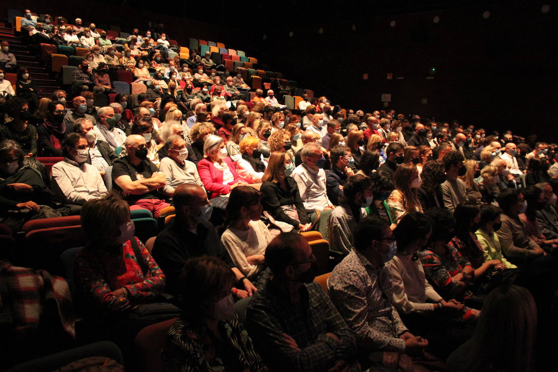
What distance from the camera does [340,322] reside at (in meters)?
1.82

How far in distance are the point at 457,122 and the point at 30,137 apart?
11000mm

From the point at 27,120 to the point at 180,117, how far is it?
178 cm

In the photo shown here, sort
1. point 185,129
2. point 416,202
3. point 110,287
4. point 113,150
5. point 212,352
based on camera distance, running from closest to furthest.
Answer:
1. point 212,352
2. point 110,287
3. point 416,202
4. point 113,150
5. point 185,129

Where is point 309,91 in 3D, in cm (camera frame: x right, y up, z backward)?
(100, 311, -1310)

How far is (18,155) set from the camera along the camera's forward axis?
302 centimetres

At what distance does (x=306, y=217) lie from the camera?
11.6 ft

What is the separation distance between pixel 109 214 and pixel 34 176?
162 centimetres

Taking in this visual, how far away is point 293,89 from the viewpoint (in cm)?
1257

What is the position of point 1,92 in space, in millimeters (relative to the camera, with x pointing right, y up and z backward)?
(-4425, 1494, -6359)

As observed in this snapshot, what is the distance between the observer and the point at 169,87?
8086 mm

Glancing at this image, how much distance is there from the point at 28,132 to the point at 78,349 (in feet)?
13.0

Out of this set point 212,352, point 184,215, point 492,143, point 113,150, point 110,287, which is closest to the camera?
point 212,352

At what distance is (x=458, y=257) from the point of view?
111 inches

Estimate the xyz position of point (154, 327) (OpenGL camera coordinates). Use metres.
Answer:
(-0.49, -0.56, -1.57)

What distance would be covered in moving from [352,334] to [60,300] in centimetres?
127

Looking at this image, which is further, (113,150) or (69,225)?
(113,150)

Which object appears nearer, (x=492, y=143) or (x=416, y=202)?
(x=416, y=202)

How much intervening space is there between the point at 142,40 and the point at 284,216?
9.95 m

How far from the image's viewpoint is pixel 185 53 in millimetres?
12281

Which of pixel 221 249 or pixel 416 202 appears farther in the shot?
pixel 416 202

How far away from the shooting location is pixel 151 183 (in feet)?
10.7

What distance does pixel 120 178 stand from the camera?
126 inches
